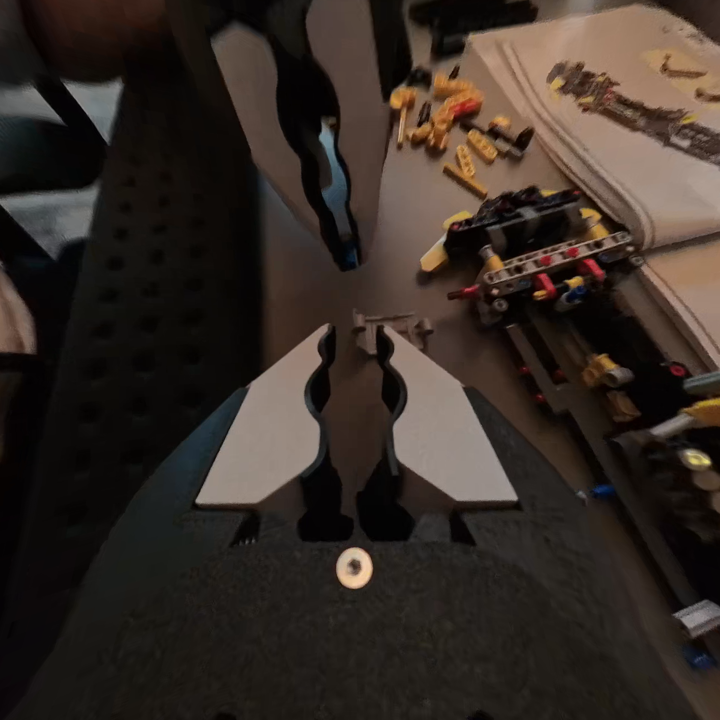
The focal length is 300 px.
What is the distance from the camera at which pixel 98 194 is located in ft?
0.625

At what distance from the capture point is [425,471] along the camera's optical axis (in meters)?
0.069

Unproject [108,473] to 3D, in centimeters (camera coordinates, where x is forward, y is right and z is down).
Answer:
(13.1, -10.9, 4.9)

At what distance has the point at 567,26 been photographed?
288 mm

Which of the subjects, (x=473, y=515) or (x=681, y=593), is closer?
(x=473, y=515)

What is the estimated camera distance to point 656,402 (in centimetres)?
13.3

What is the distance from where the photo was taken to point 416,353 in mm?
112

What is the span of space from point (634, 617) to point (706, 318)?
0.686ft

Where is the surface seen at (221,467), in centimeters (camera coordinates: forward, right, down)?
(7.0, -3.2, 2.5)

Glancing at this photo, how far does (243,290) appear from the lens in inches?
6.71

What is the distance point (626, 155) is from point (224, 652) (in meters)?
0.326

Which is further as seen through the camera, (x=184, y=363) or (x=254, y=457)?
(x=184, y=363)

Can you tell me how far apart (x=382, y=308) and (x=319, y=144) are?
9.5cm

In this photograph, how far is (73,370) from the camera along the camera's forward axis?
0.486 ft

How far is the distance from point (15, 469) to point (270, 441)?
22.6cm

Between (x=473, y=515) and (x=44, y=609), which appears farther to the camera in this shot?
(x=44, y=609)

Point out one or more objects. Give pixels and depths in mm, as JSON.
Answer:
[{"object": "half-built lego chassis", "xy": [545, 265], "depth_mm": 160}, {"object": "pin", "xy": [349, 251], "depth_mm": 147}, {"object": "open instruction booklet", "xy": [584, 117], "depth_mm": 236}]

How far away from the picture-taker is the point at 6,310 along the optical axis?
211mm
